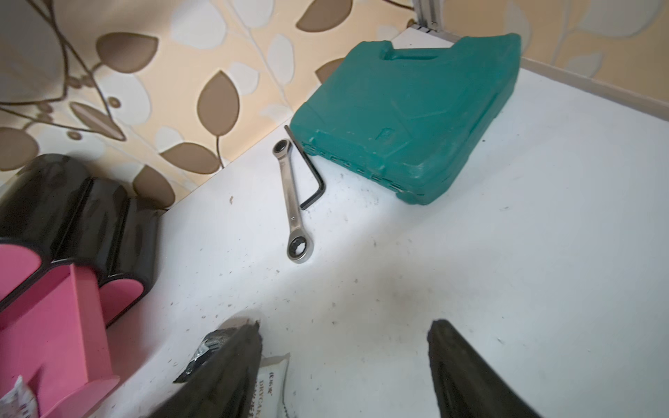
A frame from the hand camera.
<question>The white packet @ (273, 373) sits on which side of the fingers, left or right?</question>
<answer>left</answer>
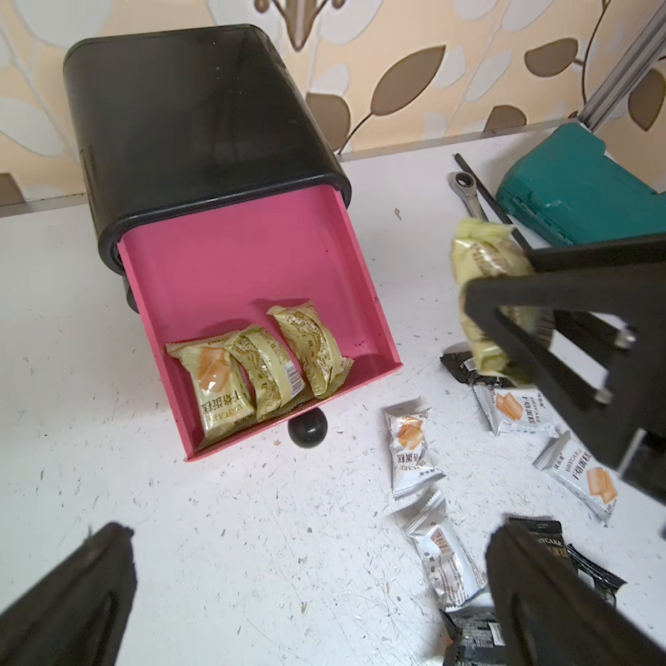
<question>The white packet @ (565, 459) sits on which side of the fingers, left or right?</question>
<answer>right</answer>
